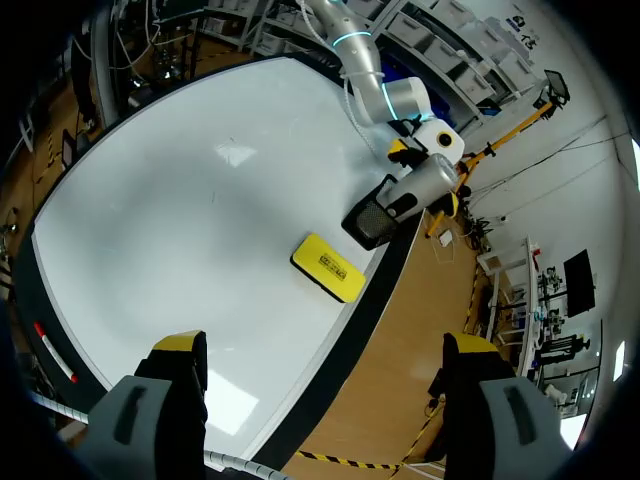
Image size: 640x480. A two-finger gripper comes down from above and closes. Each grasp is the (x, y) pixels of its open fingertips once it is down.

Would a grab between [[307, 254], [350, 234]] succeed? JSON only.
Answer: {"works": false, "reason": "finger_hits_object"}

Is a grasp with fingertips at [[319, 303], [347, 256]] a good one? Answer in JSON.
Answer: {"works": true}

